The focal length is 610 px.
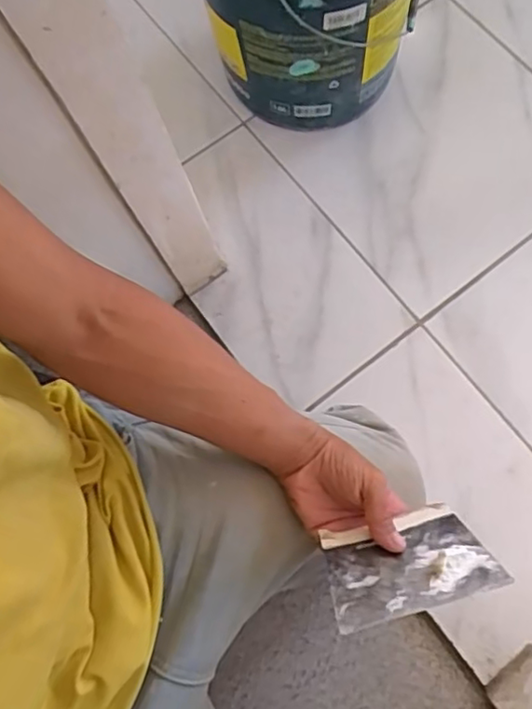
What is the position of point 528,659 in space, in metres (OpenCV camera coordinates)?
(0.295, 0.337, 0.699)

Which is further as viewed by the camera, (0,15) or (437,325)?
(437,325)

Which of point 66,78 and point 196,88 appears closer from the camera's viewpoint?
point 66,78

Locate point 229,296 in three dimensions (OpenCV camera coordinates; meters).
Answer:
(-0.049, -0.082, 0.850)

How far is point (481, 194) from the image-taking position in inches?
33.54

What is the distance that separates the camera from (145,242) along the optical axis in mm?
664

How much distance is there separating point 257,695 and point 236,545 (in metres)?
0.274

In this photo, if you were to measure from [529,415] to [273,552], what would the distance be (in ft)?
1.275

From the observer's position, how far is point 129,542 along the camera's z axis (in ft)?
1.696

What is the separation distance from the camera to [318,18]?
0.649 m

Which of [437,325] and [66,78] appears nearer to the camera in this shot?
[66,78]

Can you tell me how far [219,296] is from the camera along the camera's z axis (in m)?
0.857

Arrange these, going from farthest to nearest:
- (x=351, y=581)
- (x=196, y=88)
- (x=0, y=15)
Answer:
(x=196, y=88), (x=351, y=581), (x=0, y=15)

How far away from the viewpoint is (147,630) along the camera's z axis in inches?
20.02

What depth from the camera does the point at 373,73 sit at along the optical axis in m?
0.788

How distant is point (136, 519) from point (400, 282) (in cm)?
47.9

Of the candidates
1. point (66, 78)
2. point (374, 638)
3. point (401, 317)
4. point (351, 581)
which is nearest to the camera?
point (66, 78)

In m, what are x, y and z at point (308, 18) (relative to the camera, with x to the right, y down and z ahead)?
(0.047, -0.370, 0.643)

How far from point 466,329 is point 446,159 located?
267 mm

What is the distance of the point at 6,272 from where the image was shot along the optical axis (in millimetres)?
319

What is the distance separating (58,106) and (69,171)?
0.218 feet

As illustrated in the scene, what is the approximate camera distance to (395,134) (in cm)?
88.5

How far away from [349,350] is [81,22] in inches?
20.56
